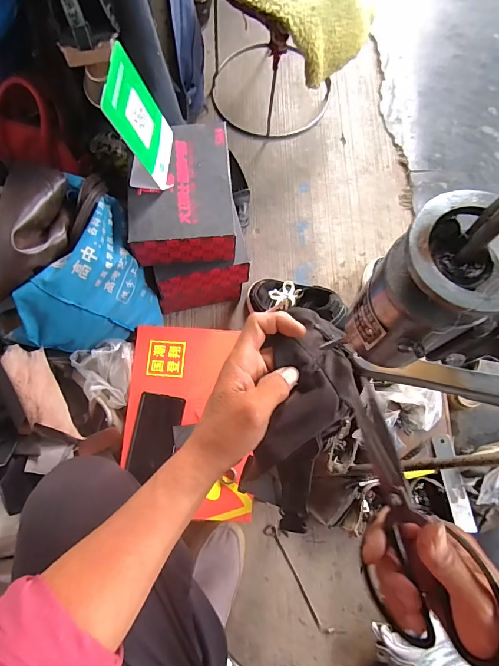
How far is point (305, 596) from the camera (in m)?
0.707
